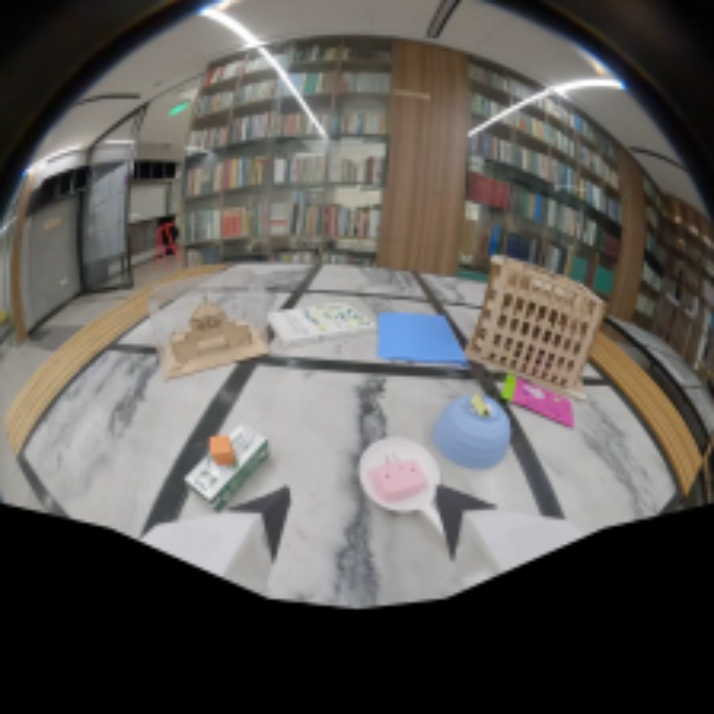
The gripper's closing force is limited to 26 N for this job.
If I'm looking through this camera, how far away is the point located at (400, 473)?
Somewhere near 0.35 m.
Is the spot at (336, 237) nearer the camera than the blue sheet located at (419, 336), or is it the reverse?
The blue sheet located at (419, 336) is in front.
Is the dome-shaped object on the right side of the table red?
No, the dome-shaped object is blue.
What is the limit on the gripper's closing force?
The closing force is limited to 26 N.
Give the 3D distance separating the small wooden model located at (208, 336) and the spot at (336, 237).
That's roughly 1.90 m.
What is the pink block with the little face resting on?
A white dish with a handle
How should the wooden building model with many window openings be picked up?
Grip it gently by a solid edge, since its thin wooden lattice could break.
